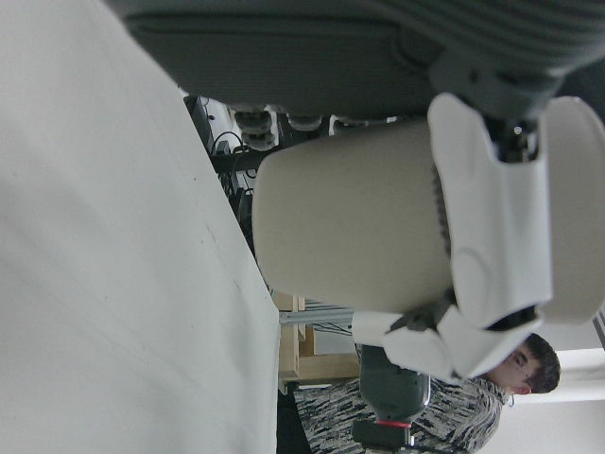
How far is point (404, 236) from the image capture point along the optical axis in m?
0.107

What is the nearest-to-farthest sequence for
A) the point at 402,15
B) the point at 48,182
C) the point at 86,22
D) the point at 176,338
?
the point at 402,15
the point at 48,182
the point at 86,22
the point at 176,338

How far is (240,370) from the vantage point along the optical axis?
0.881m

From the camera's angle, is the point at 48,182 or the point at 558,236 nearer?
the point at 558,236

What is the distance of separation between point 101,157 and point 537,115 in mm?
440

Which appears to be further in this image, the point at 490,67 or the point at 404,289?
the point at 404,289

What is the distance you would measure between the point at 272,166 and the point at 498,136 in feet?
0.217

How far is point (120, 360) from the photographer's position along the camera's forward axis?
44.6 centimetres

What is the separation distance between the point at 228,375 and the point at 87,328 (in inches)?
17.64

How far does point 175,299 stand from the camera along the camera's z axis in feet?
1.937

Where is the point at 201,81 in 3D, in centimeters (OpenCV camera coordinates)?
(-2.1, -3.0, 9.0)

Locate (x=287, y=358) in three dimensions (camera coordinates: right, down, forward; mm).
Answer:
(-52, 429, 1400)

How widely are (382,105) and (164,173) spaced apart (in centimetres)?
53.4

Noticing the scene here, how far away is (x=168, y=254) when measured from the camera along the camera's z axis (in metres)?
0.580

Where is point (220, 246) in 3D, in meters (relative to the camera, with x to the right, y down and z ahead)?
(-0.155, 0.039, 0.813)

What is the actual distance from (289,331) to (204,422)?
2.573ft

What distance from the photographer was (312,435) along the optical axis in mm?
1410

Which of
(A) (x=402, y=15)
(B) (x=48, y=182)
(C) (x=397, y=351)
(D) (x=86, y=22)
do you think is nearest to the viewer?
(A) (x=402, y=15)

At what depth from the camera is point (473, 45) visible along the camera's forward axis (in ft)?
0.208

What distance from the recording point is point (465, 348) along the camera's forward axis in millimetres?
95

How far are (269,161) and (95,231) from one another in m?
0.347

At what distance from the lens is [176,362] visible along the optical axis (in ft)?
1.898
